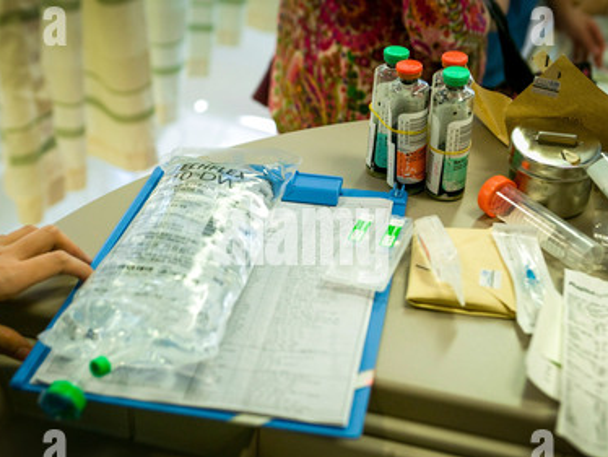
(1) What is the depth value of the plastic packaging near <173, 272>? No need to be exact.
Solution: about 78 cm
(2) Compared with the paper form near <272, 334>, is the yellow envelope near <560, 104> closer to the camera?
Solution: no
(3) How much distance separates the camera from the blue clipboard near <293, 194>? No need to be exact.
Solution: about 91 cm
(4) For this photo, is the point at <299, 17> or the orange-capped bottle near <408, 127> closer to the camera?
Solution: the orange-capped bottle near <408, 127>
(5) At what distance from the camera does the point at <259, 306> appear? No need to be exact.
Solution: about 80 cm
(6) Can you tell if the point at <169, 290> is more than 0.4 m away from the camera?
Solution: yes
